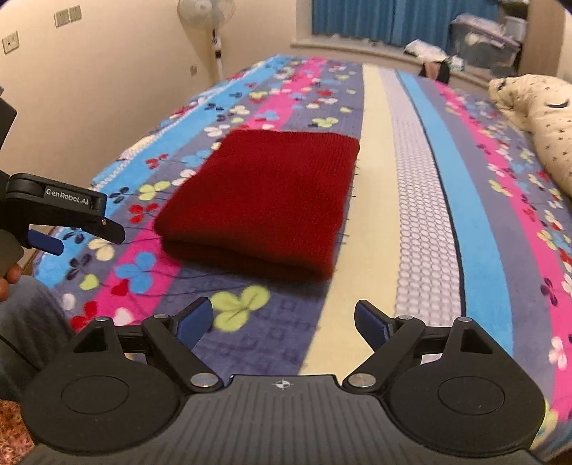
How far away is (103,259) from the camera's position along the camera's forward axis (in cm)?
38.0

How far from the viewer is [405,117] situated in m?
0.768

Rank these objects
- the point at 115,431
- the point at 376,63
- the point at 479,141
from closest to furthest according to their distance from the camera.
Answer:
the point at 115,431
the point at 479,141
the point at 376,63

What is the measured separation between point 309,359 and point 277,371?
0.130 ft

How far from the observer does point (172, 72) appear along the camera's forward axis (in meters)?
1.593

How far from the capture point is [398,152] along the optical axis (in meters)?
0.603

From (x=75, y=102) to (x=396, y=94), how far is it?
1.572 metres

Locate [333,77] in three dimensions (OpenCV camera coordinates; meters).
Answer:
(0.227, -0.740, 1.050)

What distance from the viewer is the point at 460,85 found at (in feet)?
4.933

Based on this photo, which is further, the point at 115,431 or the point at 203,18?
the point at 203,18

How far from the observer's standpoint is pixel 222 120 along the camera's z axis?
2.342ft

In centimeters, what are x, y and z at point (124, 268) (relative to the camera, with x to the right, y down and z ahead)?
(-25.2, 4.6, 37.0)

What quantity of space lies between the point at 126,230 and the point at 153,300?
0.160 metres

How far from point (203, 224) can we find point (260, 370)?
0.195 meters

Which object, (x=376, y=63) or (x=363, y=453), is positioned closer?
(x=363, y=453)

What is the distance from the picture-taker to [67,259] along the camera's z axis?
0.377 meters

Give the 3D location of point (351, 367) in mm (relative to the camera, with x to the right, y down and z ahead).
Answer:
(80, 150, 283)

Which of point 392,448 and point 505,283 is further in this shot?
point 505,283

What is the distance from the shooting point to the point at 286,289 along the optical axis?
351 millimetres

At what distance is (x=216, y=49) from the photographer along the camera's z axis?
1.679m

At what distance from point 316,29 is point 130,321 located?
112.29 inches

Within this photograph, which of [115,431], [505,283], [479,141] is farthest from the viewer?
[479,141]

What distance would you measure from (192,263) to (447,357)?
1.201 feet
